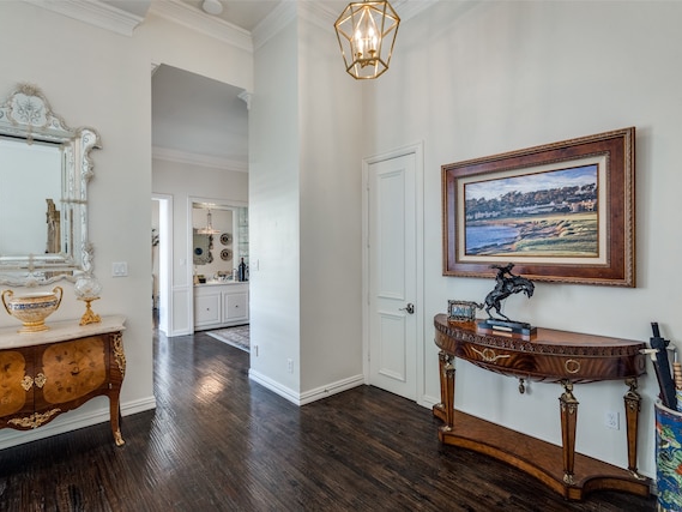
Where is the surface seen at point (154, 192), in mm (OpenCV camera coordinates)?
(-3076, -1043, 5672)

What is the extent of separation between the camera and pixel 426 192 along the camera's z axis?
321 cm

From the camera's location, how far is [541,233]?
100 inches

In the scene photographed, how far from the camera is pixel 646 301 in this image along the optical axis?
7.05 ft

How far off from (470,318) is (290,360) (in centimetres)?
169

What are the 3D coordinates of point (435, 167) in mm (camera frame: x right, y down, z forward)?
(820, -773, 3135)

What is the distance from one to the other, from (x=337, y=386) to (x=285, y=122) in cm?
263

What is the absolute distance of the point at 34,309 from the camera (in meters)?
2.29

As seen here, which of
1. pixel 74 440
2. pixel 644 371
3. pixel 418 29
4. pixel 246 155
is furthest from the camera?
pixel 246 155

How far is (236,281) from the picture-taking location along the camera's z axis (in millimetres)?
6904

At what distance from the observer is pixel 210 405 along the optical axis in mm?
3182

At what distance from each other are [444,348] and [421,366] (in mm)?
786

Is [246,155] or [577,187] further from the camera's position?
[246,155]

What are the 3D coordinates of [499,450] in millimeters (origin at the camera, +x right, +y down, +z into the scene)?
(1044, 1287, 2405)

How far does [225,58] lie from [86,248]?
2.31 metres

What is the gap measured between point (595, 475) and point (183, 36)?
4630 millimetres

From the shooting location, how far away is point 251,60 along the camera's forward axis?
3.77 meters

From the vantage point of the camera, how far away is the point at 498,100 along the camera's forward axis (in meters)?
2.76

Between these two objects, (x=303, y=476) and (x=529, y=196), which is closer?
(x=303, y=476)

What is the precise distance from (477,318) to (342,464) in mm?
1475

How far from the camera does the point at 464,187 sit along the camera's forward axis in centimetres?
294

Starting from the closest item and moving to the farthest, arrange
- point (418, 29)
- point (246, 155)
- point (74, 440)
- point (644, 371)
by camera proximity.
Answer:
1. point (644, 371)
2. point (74, 440)
3. point (418, 29)
4. point (246, 155)

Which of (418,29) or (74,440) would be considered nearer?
(74,440)
